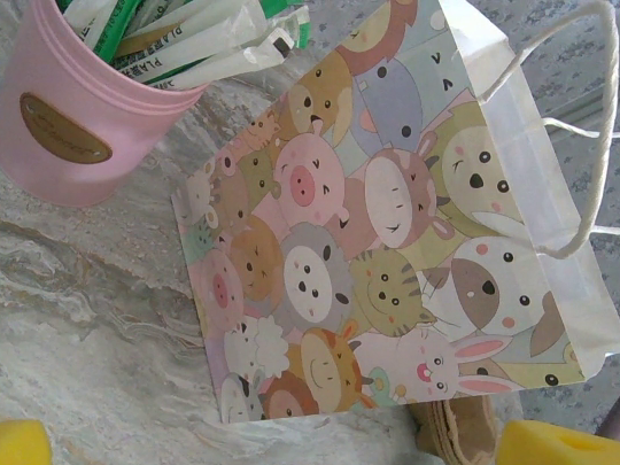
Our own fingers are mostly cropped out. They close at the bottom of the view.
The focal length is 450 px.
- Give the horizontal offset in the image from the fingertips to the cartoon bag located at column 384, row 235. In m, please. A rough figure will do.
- right by 0.06 meters
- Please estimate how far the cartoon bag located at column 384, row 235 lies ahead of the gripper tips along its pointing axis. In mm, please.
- 171 millimeters
